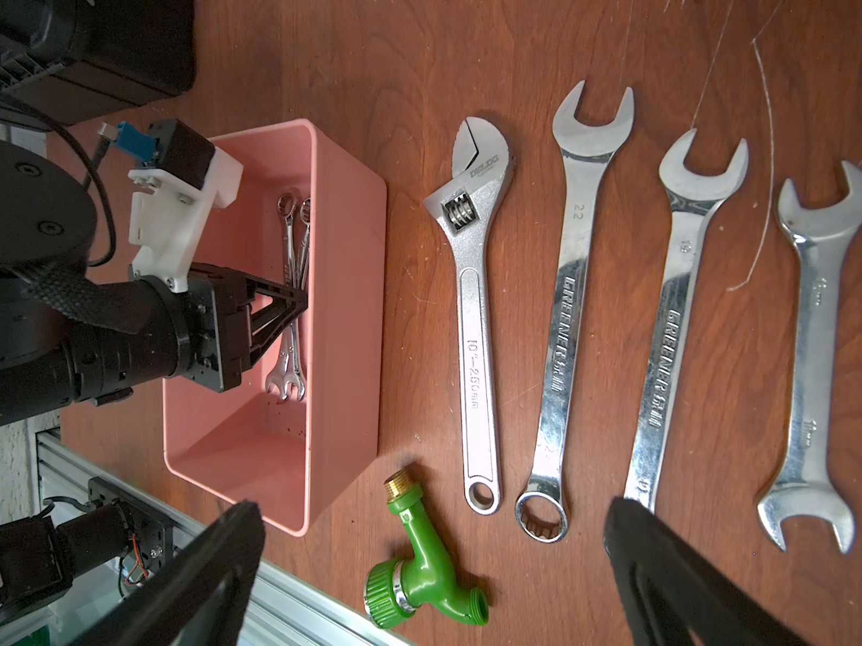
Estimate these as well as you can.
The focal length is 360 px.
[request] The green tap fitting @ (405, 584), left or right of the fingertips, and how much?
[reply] 0.026 meters to the left
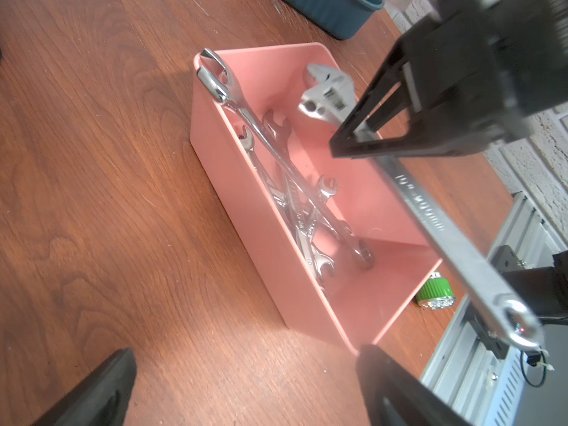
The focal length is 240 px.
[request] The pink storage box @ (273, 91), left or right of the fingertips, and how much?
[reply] 0.027 meters to the right
